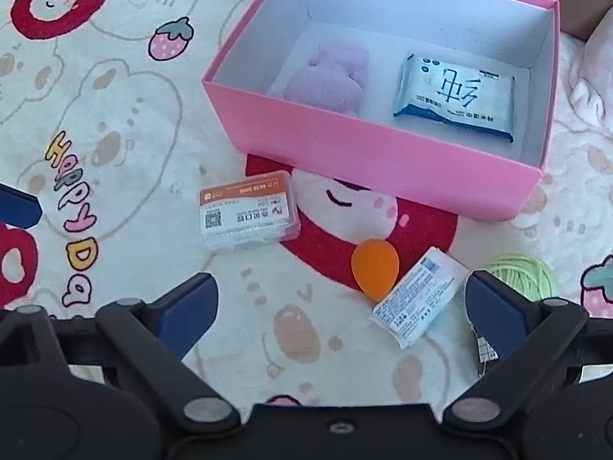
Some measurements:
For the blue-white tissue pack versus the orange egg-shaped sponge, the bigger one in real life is the blue-white tissue pack.
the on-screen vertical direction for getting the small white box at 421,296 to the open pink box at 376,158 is up
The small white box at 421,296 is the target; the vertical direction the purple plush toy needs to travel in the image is down.
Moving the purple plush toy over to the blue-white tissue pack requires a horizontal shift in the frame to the right.
